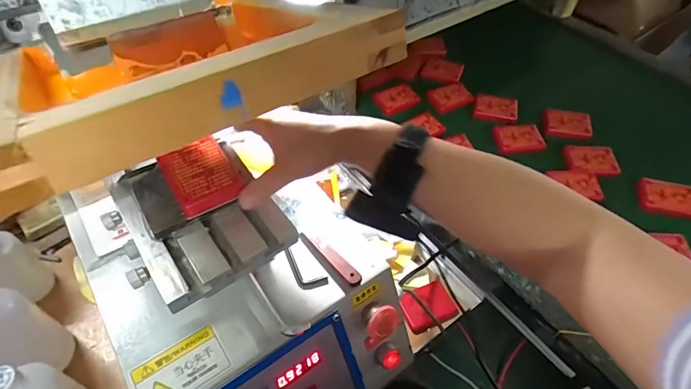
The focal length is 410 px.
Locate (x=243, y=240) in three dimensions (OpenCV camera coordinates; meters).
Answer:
(-0.089, 0.040, 0.358)

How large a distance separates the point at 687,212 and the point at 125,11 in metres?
0.77

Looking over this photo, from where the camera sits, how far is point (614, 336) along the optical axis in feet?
0.87

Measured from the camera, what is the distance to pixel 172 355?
394 mm

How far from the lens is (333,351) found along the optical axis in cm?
44.4

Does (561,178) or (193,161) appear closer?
(193,161)

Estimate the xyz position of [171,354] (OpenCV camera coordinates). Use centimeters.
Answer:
(-16.7, 15.4, 39.6)

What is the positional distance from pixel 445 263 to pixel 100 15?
1.885 ft

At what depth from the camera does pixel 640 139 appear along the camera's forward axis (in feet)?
3.35

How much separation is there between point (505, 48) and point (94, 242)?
1.12 m

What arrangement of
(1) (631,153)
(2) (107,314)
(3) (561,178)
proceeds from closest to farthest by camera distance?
(2) (107,314)
(3) (561,178)
(1) (631,153)

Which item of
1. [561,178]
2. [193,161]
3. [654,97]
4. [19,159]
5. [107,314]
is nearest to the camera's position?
[19,159]

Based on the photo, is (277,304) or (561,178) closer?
(277,304)

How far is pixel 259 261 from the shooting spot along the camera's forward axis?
35.6cm

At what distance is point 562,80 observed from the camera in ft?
3.53

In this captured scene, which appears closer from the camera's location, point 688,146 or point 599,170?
point 599,170

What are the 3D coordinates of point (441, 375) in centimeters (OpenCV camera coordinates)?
(28.1, 53.1, 120.4)

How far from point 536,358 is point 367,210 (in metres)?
1.05

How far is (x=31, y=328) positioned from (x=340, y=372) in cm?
37.3

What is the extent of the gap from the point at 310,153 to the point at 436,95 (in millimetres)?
500

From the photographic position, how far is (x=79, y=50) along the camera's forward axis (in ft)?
0.86

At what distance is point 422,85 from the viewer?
0.82 meters

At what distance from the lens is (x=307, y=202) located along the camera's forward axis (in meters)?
0.52
